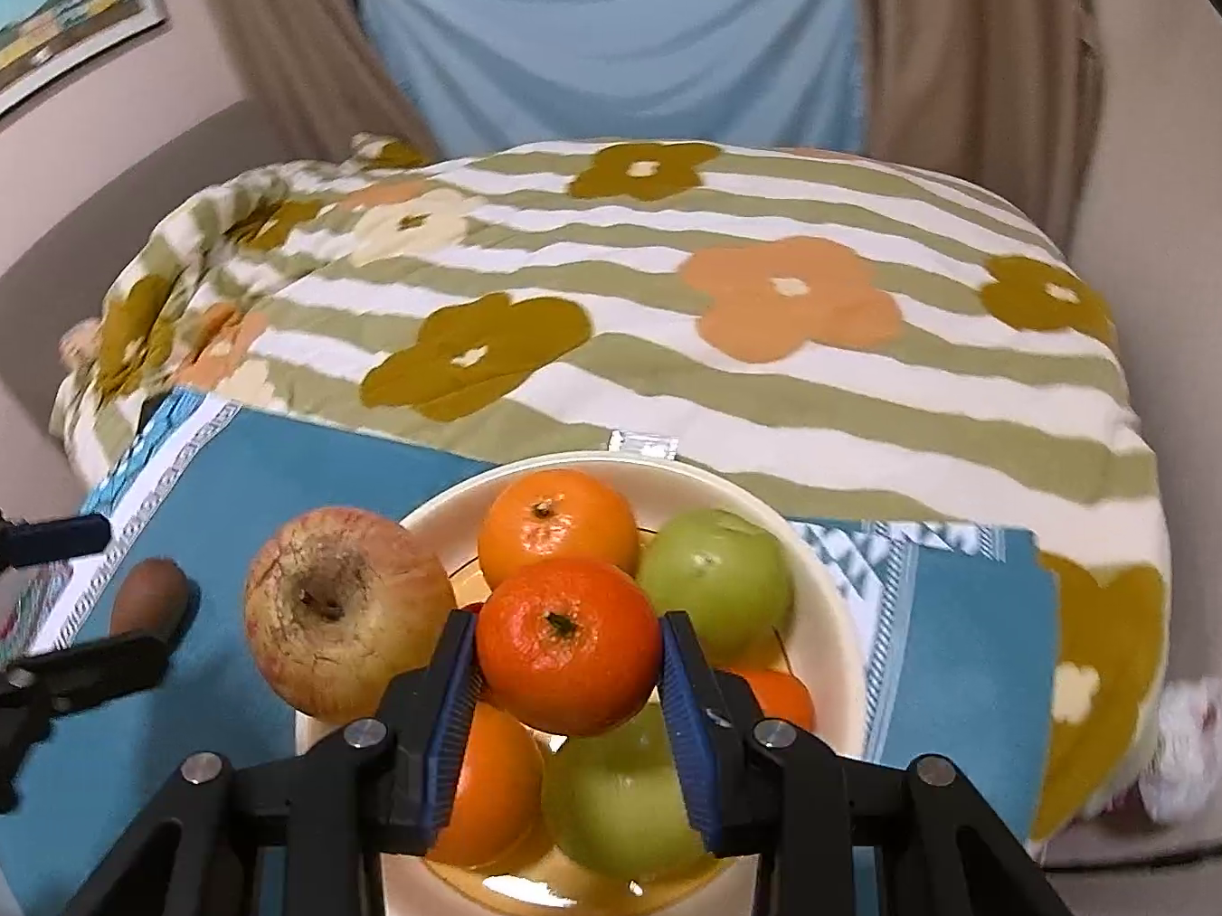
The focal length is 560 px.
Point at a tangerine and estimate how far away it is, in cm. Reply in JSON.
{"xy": [568, 646], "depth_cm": 10.1}
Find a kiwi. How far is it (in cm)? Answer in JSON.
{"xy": [149, 585], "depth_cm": 24.4}
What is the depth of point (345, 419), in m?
0.66
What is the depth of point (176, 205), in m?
1.08
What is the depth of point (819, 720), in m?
0.16
